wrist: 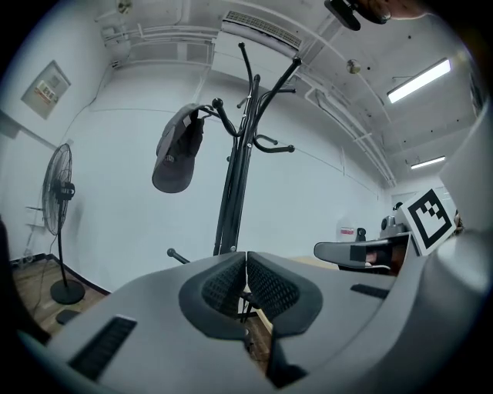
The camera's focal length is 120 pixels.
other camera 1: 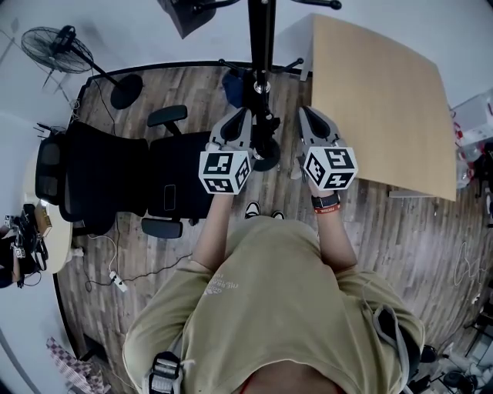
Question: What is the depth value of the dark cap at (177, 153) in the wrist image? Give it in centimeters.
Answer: Approx. 33.7 cm.

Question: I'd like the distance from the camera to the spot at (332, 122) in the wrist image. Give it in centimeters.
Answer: Approx. 217.1 cm.

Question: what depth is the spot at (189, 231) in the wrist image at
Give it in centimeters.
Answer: Approx. 99.2 cm.

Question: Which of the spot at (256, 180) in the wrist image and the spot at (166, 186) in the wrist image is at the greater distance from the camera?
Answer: The spot at (256, 180) in the wrist image.

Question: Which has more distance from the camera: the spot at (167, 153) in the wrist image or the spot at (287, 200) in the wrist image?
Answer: The spot at (287, 200) in the wrist image.

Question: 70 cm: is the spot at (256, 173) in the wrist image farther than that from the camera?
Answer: Yes.

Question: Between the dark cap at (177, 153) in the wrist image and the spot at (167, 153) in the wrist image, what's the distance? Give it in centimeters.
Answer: Approx. 3.8 cm.

